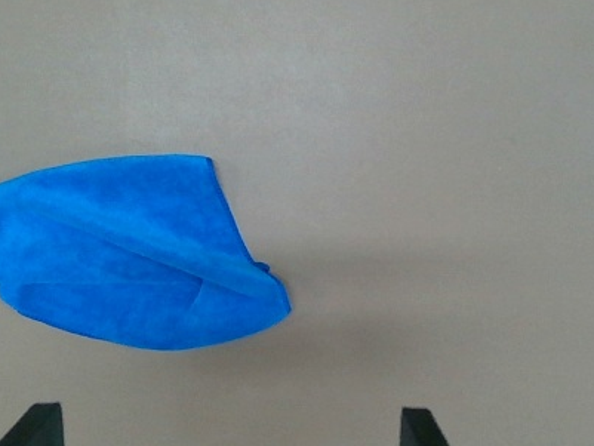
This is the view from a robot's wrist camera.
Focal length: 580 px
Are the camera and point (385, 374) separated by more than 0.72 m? No.
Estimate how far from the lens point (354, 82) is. 0.539 m.
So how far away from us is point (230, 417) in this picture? 0.572 m.
